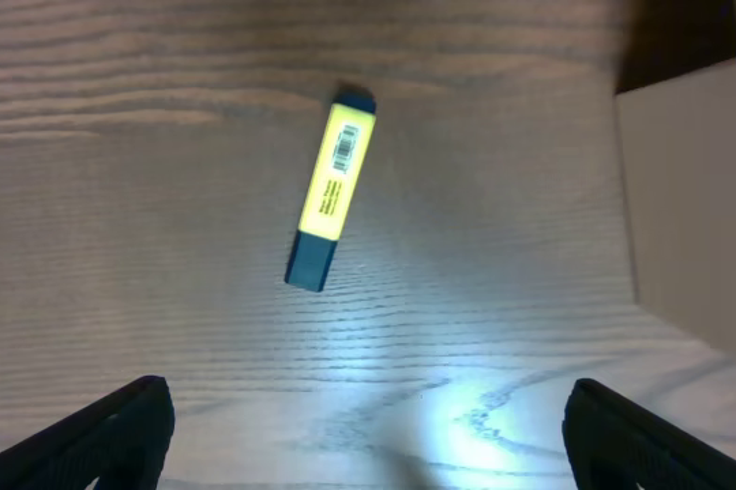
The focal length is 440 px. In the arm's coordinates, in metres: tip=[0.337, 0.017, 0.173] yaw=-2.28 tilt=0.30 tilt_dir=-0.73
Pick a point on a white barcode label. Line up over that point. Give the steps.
White barcode label: pixel (344, 147)
Going straight down, the gripper lands at: (361, 253)
Error right in the picture ≈ -0.009 m
Error up in the picture ≈ 0.063 m
Picture right, in the arm's axes = (cos(yaw), sin(yaw)) = (cos(-2.28), sin(-2.28)) = (-0.651, -0.759)
Picture up, in the arm's axes = (-sin(yaw), cos(yaw)) = (0.759, -0.651)
Move = error right × picture right + error up × picture up = -0.009 × (-0.651, -0.759) + 0.063 × (0.759, -0.651) = (0.054, -0.034) m
New position = tip + move = (0.337, 0.017) + (0.054, -0.034) = (0.391, -0.017) m
Length of the move = √(0.054² + (-0.034)²) = 0.064 m
Lined up before moving (within 0.02 m)? 0.064 ≥ 0.02, so no
